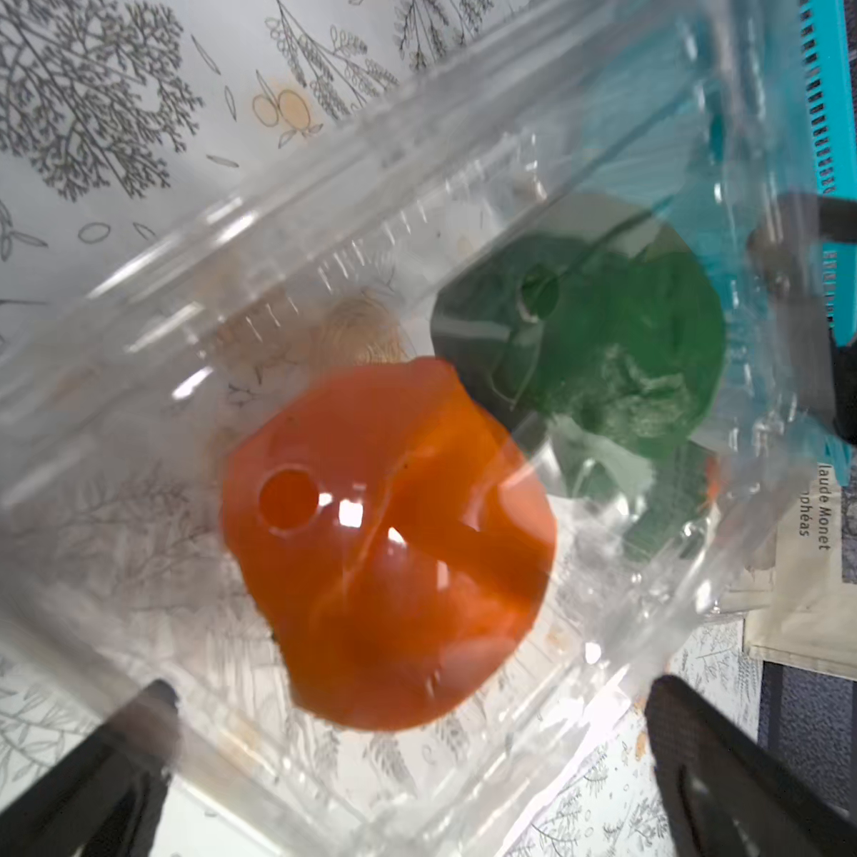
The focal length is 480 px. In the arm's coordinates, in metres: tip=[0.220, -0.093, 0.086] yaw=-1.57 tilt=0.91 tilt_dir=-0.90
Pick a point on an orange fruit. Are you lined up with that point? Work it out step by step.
Orange fruit: at (382, 549)
Going straight down, the gripper lands at: (407, 698)
Offset right in the image ≈ -0.005 m
Offset up in the image ≈ 0.028 m
Image right, in the arm's axes = (cos(yaw), sin(yaw)) = (cos(-1.57), sin(-1.57)) = (0.001, -1.000)
Image up, in the arm's axes = (-sin(yaw), cos(yaw)) = (1.000, 0.001)
Move = offset right × image right + offset up × image up = -0.005 × (0.001, -1.000) + 0.028 × (1.000, 0.001) = (0.028, 0.005) m
New position = tip + move = (0.220, -0.093) + (0.028, 0.005) = (0.248, -0.088) m
Length of the move = √(0.028² + 0.005²) = 0.028 m
Lined up (within 0.02 m)? 0.028 ≥ 0.02, so no
